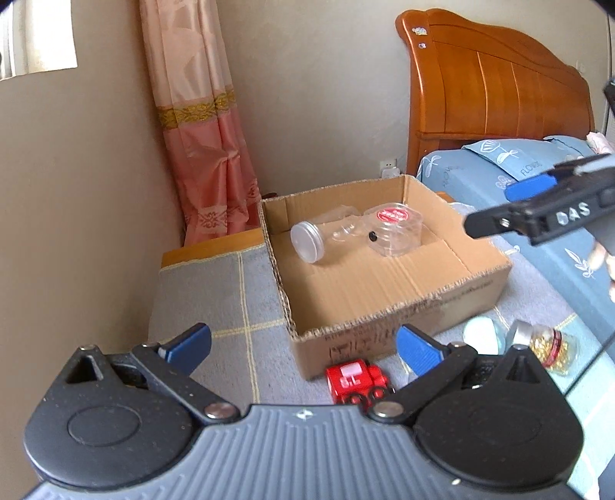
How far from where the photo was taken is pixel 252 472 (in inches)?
1.60

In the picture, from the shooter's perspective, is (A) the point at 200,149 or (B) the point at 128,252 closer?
(B) the point at 128,252

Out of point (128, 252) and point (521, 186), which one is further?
point (128, 252)

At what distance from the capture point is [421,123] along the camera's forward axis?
37.30 inches

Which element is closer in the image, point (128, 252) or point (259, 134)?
point (128, 252)

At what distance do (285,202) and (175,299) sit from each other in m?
0.207

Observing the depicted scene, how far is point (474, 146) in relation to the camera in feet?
3.145

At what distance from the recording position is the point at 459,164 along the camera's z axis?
90.1 cm

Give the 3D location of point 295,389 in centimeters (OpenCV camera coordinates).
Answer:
(-0.9, 12.9, 25.7)

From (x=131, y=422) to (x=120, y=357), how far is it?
0.141ft

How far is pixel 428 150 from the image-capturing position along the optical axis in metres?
1.018

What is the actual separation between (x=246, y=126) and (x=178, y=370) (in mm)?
1080

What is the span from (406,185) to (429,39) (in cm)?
87.6

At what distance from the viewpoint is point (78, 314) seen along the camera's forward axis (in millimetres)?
257

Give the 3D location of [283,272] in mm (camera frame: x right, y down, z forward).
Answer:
(-27, 19, 364)

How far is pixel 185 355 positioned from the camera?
0.105m

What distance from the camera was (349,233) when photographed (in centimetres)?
42.2

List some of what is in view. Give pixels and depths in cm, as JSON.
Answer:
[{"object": "pale round lid", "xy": [480, 334], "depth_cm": 25.4}]
